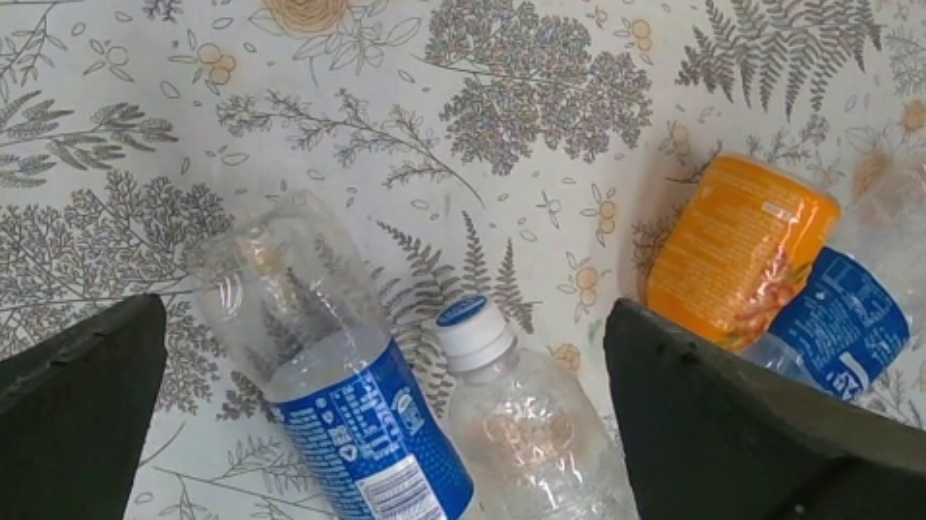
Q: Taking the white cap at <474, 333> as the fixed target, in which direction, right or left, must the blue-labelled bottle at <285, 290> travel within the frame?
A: right
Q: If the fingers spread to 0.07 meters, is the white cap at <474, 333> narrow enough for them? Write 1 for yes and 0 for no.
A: 1
